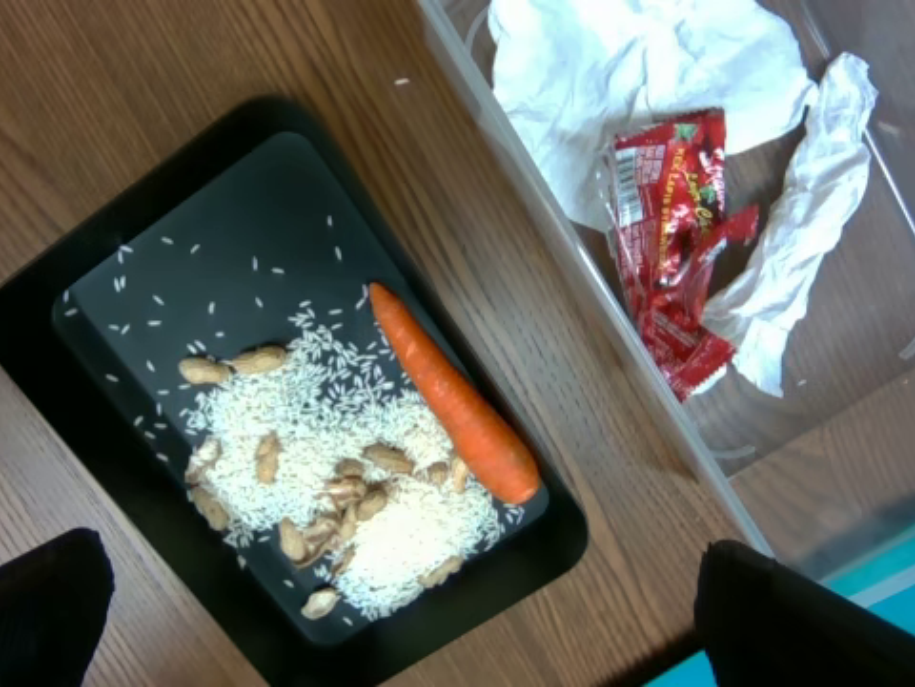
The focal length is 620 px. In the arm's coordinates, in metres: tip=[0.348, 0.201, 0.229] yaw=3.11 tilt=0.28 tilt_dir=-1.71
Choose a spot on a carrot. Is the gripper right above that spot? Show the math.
Carrot: pixel (490, 447)
Where the gripper would land: (392, 333)
Offset right in the image ~ 0.050 m
Offset up in the image ~ -0.056 m
Image right, in the arm's axes = (cos(yaw), sin(yaw)) = (cos(3.11), sin(3.11)) = (-1.000, 0.032)
Image up, in the arm's axes = (-sin(yaw), cos(yaw)) = (-0.032, -1.000)
Move = offset right * image right + offset up * image up = 0.050 * (-1.000, 0.032) + (-0.056) * (-0.032, -1.000) = (-0.048, 0.058) m
Target = tip + move = (0.348, 0.201) + (-0.048, 0.058) = (0.300, 0.259) m
Distance to move = sqrt((-0.048)**2 + 0.058**2) = 0.075 m
Lined up (within 0.02 m)? 0.075 >= 0.02, so no
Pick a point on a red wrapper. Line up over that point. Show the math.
Red wrapper: pixel (677, 229)
Where the gripper would land: (392, 333)
Offset right in the image ~ 0.135 m
Offset up in the image ~ 0.052 m
Image right, in the arm's axes = (cos(yaw), sin(yaw)) = (cos(3.11), sin(3.11)) = (-1.000, 0.032)
Image up, in the arm's axes = (-sin(yaw), cos(yaw)) = (-0.032, -1.000)
Move = offset right * image right + offset up * image up = 0.135 * (-1.000, 0.032) + 0.052 * (-0.032, -1.000) = (-0.137, -0.048) m
Target = tip + move = (0.348, 0.201) + (-0.137, -0.048) = (0.211, 0.153) m
Distance to move = sqrt((-0.137)**2 + (-0.048)**2) = 0.145 m
Lined up before the move (within 0.02 m)? 0.145 >= 0.02, so no
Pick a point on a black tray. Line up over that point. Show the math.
Black tray: pixel (241, 199)
Where the gripper would land: (392, 333)
Offset right in the image ~ -0.076 m
Offset up in the image ~ 0.066 m
Image right, in the arm's axes = (cos(yaw), sin(yaw)) = (cos(3.11), sin(3.11)) = (-1.000, 0.032)
Image up, in the arm's axes = (-sin(yaw), cos(yaw)) = (-0.032, -1.000)
Move = offset right * image right + offset up * image up = -0.076 * (-1.000, 0.032) + 0.066 * (-0.032, -1.000) = (0.074, -0.068) m
Target = tip + move = (0.348, 0.201) + (0.074, -0.068) = (0.422, 0.133) m
Distance to move = sqrt(0.074**2 + (-0.068)**2) = 0.100 m
Lined up before the move (within 0.02 m)? 0.100 >= 0.02, so no
